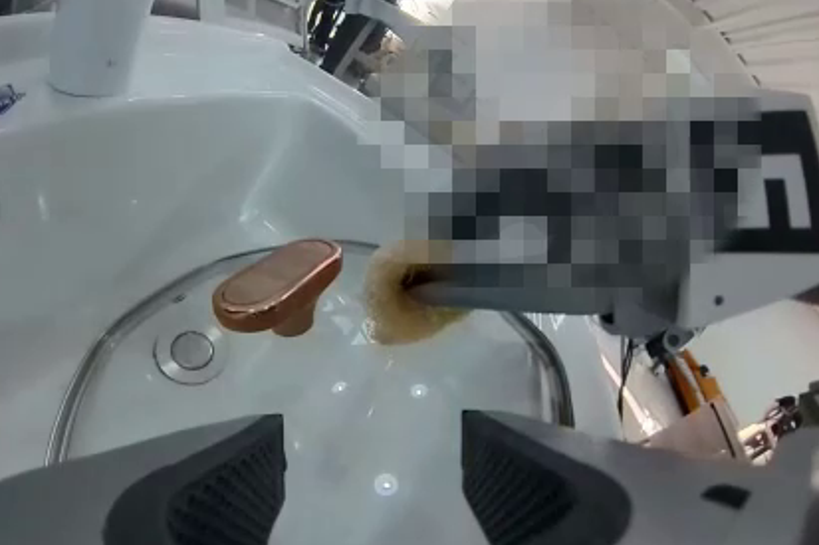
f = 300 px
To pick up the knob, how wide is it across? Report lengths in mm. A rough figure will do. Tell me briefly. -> Maybe 45 millimeters.
